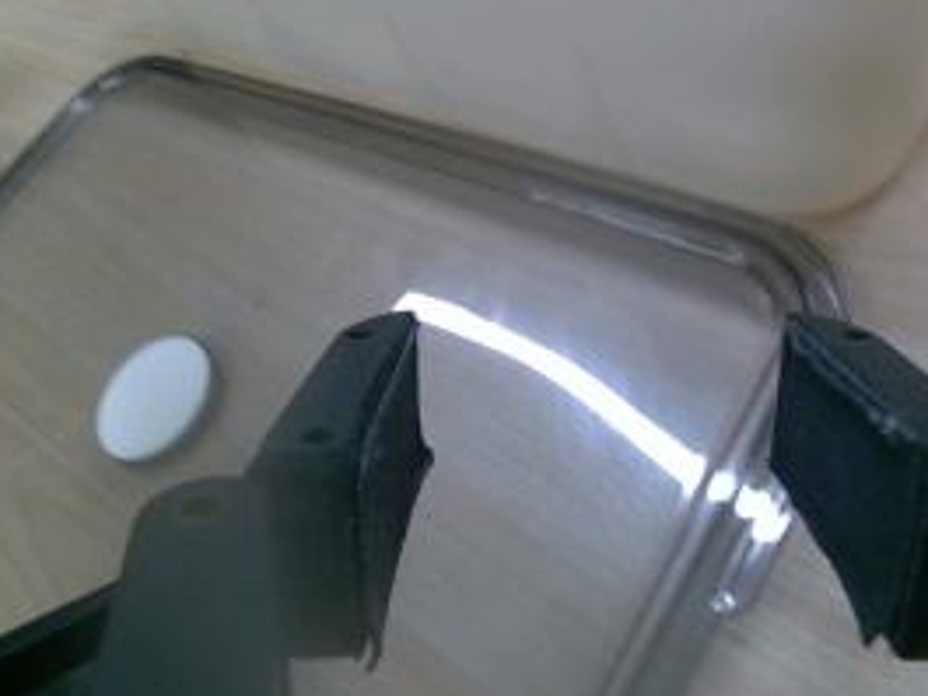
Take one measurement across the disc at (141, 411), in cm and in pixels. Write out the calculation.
Real span ≈ 3.4 cm
Edges: (105, 448), (202, 352)
Span in the image = √((202 − 105)² + (448 − 352)²) = 136 px
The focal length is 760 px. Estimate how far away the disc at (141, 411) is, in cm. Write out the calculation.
Depth = focal length × real span / span in the image = 760 × 3.4 / 136 = 19.0 cm
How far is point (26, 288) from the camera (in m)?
0.25
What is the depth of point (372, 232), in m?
0.21
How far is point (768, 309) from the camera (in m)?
0.16
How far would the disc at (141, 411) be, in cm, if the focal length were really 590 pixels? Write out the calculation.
Depth = focal length × real span / span in the image = 590 × 3.4 / 136 = 14.8 cm
